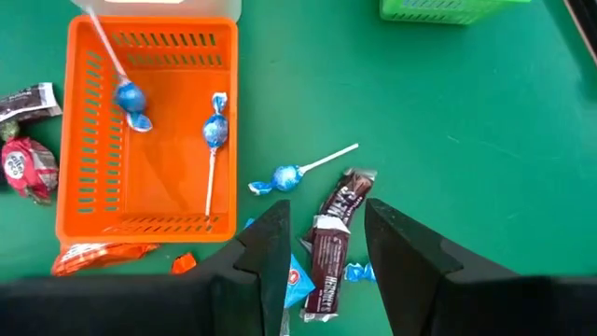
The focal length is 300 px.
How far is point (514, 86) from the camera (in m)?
0.278
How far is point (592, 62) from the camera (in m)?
0.284
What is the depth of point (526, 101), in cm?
27.7
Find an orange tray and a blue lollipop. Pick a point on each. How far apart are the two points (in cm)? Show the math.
Orange tray: at (133, 188), depth ≈ 24.6 cm
Blue lollipop: at (129, 93), depth ≈ 23.1 cm
Gap in the image plane ≈ 7.4 cm
Depth gap = 24.6 - 23.1 = 1.5 cm
Total distance = √(gap in the image plane² + depth gap²) = √(7.4² + 1.5²) = 7.6 cm
